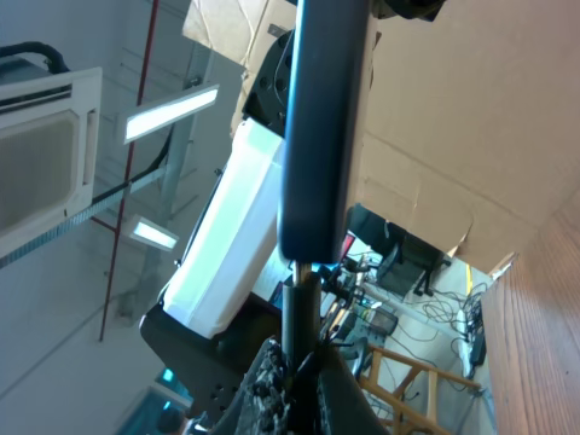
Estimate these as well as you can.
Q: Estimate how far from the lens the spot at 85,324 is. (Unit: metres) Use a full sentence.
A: From the viewpoint of this photo, the spot at 85,324 is 4.511 metres away.
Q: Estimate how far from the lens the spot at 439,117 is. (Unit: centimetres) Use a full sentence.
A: The spot at 439,117 appears at a camera distance of 70.9 centimetres.
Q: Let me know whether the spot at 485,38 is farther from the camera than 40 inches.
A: No.
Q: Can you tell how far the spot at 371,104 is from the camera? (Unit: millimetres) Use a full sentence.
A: From the lens, the spot at 371,104 is about 732 millimetres away.
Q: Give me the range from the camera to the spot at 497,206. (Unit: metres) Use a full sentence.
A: Seen from the camera, the spot at 497,206 lies at a depth of 0.752 metres.
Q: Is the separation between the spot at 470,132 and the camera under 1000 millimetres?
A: Yes.
